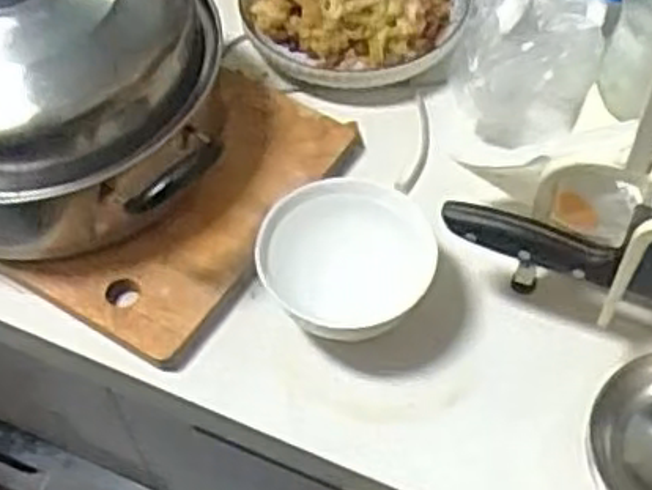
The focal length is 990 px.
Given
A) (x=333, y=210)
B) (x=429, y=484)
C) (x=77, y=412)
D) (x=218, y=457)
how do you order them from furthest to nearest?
(x=218, y=457)
(x=77, y=412)
(x=333, y=210)
(x=429, y=484)

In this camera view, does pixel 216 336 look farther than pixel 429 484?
Yes

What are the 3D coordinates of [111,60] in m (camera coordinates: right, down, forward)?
(-0.144, -0.124, 0.669)

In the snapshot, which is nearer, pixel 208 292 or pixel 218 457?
pixel 208 292

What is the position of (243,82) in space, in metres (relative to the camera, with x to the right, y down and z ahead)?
(-0.070, -0.138, 0.844)

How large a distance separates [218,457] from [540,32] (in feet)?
2.391

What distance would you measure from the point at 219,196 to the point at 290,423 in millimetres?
195

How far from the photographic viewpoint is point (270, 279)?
27.40 inches

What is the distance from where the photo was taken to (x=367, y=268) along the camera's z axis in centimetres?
70.6

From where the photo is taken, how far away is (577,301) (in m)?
0.717

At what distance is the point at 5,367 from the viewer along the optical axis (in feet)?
3.429

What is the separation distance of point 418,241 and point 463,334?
75mm

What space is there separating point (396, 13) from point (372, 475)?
0.400 meters

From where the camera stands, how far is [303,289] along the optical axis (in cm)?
69.5

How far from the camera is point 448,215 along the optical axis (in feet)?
2.190

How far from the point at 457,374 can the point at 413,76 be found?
27.4 centimetres

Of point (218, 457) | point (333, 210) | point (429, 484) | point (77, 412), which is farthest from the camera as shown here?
point (218, 457)

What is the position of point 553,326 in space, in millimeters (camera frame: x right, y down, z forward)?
(164, 59, 714)

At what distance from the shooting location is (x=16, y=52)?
0.650 meters

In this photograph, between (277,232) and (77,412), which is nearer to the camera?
(277,232)

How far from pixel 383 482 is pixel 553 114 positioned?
1.124 feet

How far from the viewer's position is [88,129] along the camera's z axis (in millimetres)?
651

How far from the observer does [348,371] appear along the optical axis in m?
0.702
